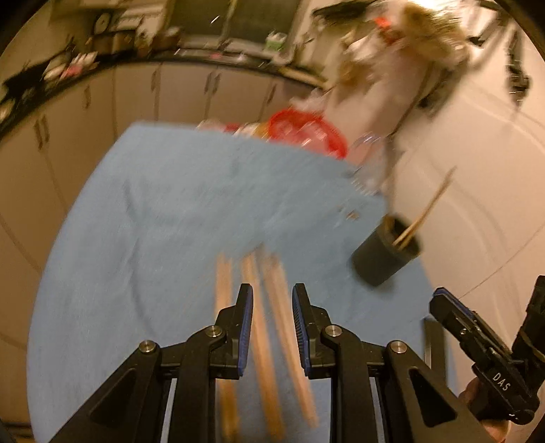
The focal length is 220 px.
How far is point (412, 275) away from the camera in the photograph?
15.02 inches

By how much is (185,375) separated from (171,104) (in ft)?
5.202

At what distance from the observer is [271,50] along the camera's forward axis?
4.690ft

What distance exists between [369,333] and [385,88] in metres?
0.902

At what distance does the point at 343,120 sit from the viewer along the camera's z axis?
39.60 inches

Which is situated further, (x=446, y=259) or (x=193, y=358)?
(x=446, y=259)

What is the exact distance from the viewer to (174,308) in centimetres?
21.5

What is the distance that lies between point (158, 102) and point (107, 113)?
1.255ft

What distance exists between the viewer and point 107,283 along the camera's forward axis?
0.199 metres

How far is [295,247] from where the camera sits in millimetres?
333

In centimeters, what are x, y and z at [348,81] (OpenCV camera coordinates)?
(38.4, -71.7, 88.7)

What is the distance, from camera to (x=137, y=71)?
0.952 meters

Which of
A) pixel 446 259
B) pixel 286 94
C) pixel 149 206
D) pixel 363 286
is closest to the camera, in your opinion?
pixel 149 206

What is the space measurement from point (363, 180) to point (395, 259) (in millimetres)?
307

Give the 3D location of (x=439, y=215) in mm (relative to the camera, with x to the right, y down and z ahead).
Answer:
(467, -24, 477)

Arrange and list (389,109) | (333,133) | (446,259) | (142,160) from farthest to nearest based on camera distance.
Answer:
(333,133) > (389,109) > (446,259) > (142,160)

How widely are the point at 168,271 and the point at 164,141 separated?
12.57 inches

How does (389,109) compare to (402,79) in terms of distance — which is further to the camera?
(389,109)

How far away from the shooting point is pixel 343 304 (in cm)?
28.9

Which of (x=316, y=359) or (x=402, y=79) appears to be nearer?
(x=316, y=359)

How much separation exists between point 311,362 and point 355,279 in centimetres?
29.5

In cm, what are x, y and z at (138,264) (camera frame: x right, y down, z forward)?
(-16.9, 5.2, 23.1)

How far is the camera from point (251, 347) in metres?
0.214
